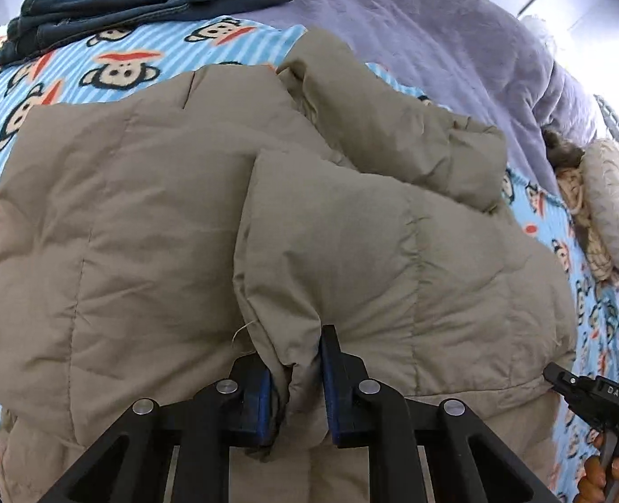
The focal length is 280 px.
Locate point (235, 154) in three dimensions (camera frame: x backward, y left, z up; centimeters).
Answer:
(-11.5, 3.3, 4.4)

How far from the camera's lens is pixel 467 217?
0.552ft

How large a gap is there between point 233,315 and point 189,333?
20mm

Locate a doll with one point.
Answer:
(569, 176)

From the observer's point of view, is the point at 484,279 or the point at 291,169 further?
the point at 484,279

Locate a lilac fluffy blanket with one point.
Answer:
(430,37)

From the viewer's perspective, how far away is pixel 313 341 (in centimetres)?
10.4

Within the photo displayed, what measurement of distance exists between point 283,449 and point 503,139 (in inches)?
12.95

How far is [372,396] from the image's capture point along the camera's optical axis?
7.0 centimetres

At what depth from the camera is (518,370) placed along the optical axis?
0.154m

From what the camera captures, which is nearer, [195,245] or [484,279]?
[195,245]

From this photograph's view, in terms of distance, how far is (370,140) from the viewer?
0.538 feet

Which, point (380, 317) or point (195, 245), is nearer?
point (195, 245)

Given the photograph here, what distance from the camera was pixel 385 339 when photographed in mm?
127

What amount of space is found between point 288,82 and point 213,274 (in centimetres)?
14.1

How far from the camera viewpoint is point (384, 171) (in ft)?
0.572

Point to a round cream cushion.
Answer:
[618, 203]

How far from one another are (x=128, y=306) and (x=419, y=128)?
213 mm

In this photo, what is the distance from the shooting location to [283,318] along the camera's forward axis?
0.102 meters

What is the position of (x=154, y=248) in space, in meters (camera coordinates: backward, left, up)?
(-0.097, 0.061, 0.002)
